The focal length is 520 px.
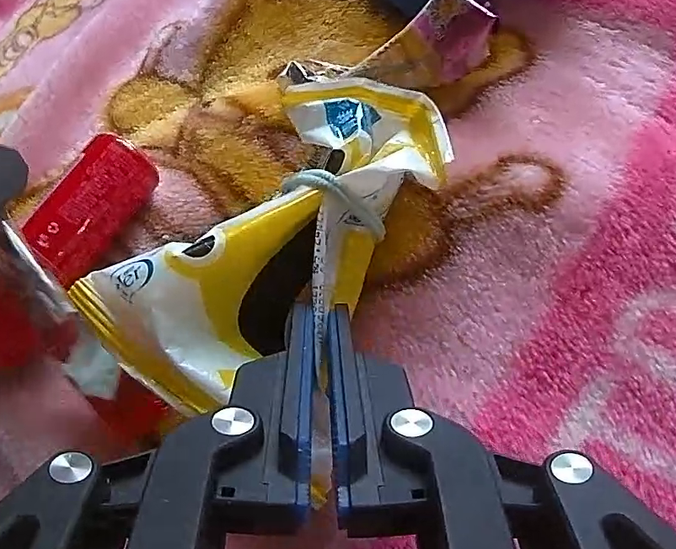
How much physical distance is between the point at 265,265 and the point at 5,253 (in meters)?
0.08

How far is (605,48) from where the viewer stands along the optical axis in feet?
0.51

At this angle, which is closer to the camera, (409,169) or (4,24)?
(409,169)

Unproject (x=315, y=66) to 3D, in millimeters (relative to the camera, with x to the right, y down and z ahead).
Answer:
(-9, -83, 196)

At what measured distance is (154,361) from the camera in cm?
11.7

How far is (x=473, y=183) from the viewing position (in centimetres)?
14.4

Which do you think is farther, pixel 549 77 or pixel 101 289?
pixel 549 77

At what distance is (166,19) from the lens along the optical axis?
255 millimetres

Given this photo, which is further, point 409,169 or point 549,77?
point 549,77

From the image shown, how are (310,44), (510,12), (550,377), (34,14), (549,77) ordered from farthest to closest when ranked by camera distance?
(34,14) > (310,44) > (510,12) > (549,77) > (550,377)

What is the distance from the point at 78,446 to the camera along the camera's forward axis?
0.447ft

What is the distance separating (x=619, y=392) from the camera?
106 mm

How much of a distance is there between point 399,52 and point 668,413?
0.452 feet

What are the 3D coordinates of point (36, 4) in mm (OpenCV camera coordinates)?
(-333, -284, 439)

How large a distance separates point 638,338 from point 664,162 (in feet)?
0.18

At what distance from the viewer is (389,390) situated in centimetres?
9.3

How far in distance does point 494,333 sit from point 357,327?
3.6cm

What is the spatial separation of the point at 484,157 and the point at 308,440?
0.10 meters

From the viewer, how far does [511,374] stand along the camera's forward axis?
11.7cm

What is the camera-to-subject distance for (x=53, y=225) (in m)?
0.16

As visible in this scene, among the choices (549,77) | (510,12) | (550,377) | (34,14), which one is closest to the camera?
(550,377)

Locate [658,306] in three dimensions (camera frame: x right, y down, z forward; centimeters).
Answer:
(7.9, 1.1, 11.0)

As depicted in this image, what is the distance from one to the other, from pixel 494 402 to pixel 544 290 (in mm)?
31
